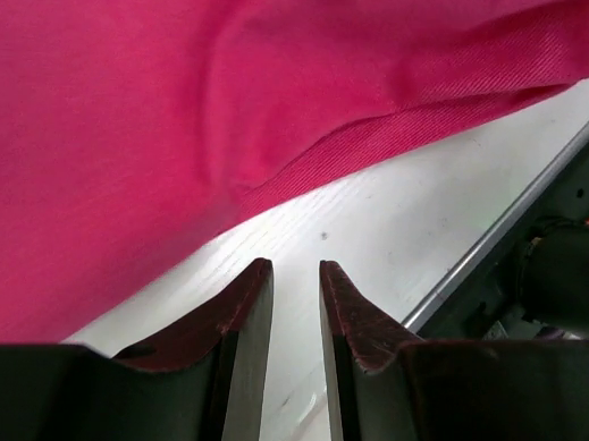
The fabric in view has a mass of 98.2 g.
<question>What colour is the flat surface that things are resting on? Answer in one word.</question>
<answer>White</answer>
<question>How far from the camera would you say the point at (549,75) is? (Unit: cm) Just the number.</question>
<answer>22.3</answer>
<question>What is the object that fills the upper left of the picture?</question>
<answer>A pinkish-red piece of fabric</answer>
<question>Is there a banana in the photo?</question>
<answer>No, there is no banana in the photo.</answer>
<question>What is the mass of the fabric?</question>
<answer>98.2 g</answer>
